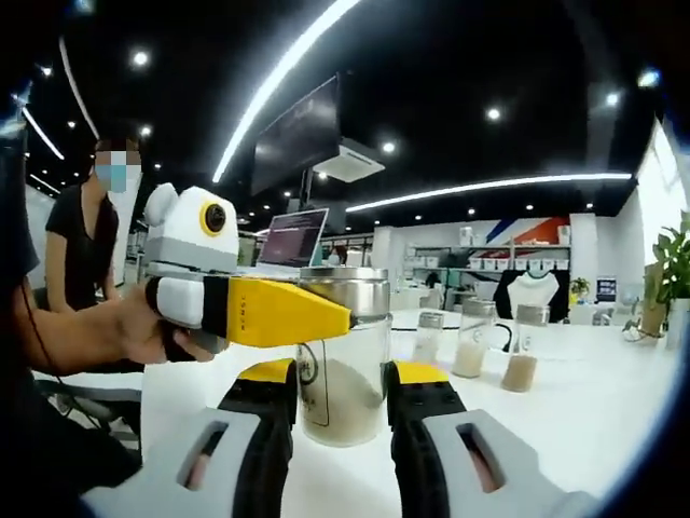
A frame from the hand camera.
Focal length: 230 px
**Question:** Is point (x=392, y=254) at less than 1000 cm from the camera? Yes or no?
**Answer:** Yes

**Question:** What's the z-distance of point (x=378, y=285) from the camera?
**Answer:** 9.2 cm

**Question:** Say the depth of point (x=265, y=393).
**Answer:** 7.2 cm

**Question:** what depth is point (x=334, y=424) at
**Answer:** 8.5 cm

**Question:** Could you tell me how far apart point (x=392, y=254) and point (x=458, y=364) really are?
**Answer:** 584.2 cm

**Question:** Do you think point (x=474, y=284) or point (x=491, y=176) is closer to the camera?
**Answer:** Point (x=491, y=176)

